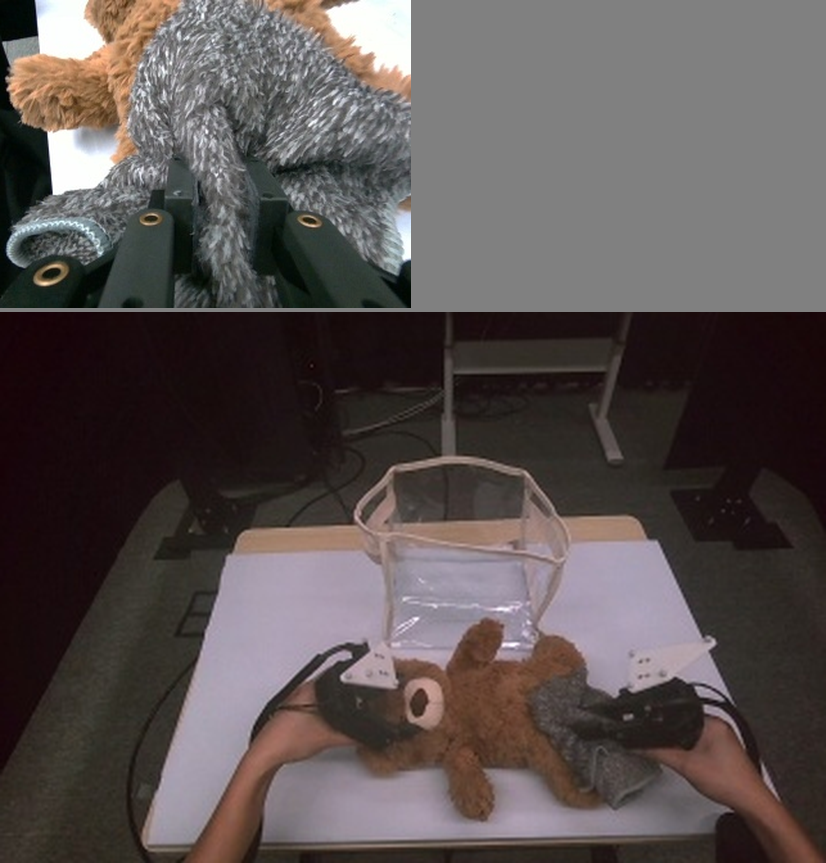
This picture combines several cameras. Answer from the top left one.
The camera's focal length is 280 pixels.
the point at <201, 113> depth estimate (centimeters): 9
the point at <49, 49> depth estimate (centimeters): 29
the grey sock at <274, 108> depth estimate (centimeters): 11
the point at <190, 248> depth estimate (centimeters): 8
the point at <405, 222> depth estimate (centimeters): 17
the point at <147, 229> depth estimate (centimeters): 7
